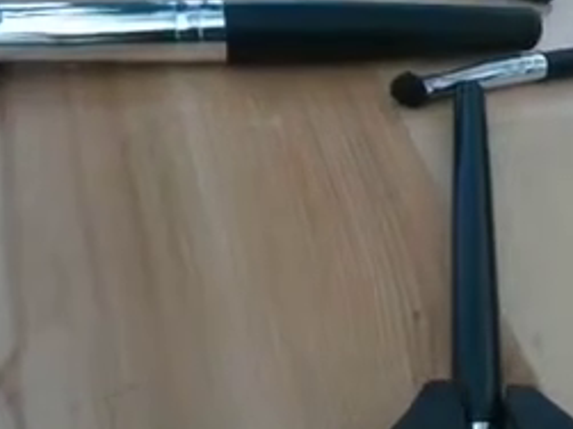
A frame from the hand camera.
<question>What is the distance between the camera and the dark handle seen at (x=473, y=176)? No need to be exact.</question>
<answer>12 centimeters</answer>
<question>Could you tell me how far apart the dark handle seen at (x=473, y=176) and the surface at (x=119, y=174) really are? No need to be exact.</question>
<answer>6 centimeters</answer>
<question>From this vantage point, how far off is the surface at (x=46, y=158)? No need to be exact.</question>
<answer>13 centimeters</answer>
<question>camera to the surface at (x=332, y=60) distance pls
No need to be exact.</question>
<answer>15 centimeters</answer>
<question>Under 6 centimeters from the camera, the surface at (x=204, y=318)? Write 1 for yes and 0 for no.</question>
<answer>0</answer>
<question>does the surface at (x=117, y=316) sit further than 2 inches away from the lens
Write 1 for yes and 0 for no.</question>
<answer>1</answer>
